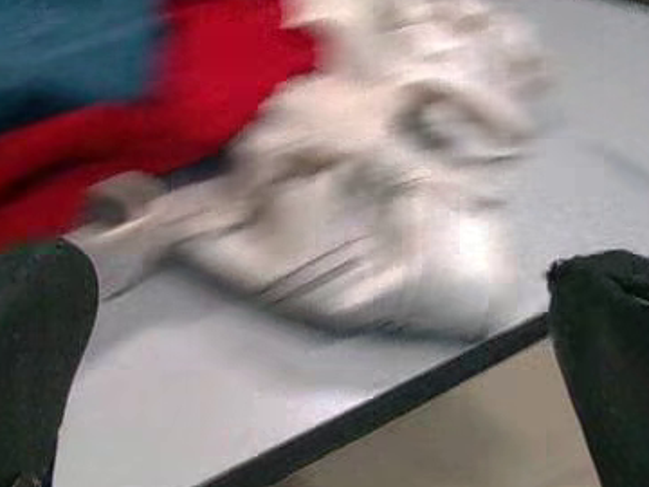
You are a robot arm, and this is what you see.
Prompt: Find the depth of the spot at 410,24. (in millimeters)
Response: 503 millimeters

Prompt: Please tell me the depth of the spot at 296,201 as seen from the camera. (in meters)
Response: 0.296 meters

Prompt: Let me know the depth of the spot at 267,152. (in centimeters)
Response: 30.9 centimeters

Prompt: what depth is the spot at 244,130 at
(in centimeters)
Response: 32.1 centimeters

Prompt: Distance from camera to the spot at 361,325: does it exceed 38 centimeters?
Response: no

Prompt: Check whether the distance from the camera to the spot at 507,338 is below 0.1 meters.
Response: no

